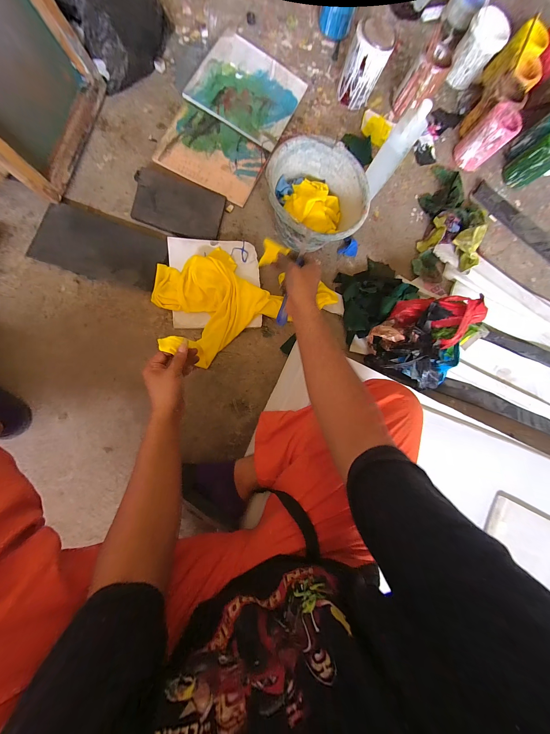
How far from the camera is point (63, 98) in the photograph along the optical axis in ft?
1.90

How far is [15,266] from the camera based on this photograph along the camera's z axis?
574 millimetres

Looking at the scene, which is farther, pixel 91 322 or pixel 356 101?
pixel 356 101

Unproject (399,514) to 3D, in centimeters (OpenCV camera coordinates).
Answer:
(15.0, 17.7, 29.4)

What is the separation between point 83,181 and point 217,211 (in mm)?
325

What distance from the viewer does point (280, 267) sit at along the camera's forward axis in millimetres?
495

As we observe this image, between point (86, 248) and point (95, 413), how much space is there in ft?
1.33

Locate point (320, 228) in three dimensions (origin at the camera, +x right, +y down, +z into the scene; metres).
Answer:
(0.114, -0.350, 0.619)

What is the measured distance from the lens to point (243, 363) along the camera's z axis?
670mm

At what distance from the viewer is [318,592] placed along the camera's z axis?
11.06 inches

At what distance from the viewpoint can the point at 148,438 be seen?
1.278 feet

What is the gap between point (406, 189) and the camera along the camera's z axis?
0.77 meters

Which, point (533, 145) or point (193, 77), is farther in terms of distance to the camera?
point (533, 145)

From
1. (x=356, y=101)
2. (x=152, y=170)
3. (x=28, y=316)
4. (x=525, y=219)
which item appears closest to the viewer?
(x=28, y=316)

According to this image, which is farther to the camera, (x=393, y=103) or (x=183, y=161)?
(x=393, y=103)

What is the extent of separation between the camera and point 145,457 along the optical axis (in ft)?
1.23

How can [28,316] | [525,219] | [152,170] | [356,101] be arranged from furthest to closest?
[525,219] → [356,101] → [152,170] → [28,316]

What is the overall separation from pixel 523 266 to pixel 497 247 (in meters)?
0.10

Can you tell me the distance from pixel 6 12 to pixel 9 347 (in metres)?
0.63

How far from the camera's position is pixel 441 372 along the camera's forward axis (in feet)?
2.21

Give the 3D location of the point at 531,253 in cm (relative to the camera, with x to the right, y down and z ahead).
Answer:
(82.9, -36.6, 79.0)

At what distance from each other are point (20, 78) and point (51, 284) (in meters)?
0.41

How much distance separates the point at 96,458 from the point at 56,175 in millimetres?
657
